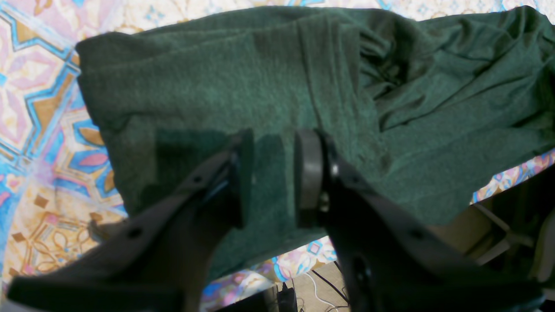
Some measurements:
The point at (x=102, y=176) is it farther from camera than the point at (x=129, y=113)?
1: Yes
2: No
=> 1
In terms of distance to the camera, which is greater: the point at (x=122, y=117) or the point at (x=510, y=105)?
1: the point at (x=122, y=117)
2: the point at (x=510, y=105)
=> 2
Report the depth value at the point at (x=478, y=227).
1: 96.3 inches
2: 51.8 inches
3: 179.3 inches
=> 2
